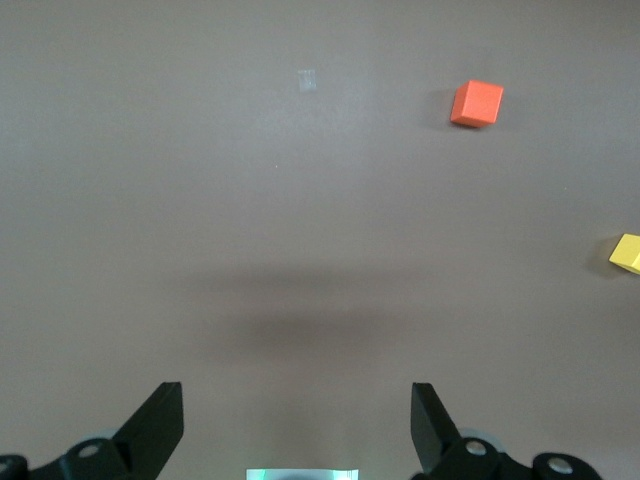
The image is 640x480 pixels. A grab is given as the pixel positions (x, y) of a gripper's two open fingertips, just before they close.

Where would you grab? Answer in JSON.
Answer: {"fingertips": [[444, 96], [501, 113]]}

